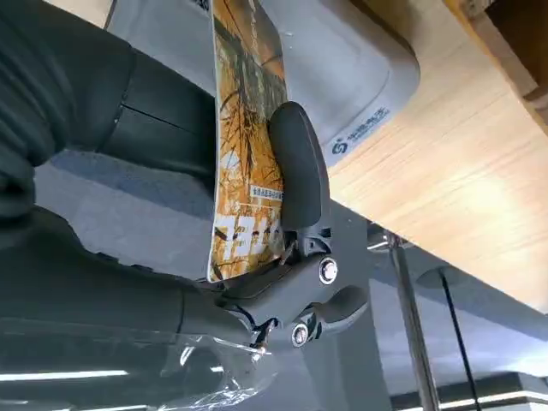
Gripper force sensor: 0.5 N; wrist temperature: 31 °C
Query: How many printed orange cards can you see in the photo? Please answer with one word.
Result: One
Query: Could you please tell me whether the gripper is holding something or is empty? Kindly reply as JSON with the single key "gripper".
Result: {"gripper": "holding something"}
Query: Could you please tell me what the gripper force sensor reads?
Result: The gripper force sensor reads 0.5 N.
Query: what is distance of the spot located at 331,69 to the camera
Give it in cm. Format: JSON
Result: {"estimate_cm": 15.9}
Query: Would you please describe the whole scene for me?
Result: A black robotic gripper holds a thin printed card or booklet with an orange and brown picture and white lettering. Behind it are a grey plastic object with rounded corners and a light wooden surface. A metal pole and a dark cable can be seen off to the side, and some clear plastic film is near the gripper.
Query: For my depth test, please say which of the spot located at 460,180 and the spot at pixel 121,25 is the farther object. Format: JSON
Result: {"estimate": "spot located at 460,180"}
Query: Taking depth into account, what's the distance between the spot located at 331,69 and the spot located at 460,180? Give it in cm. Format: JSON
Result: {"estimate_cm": 14.9}
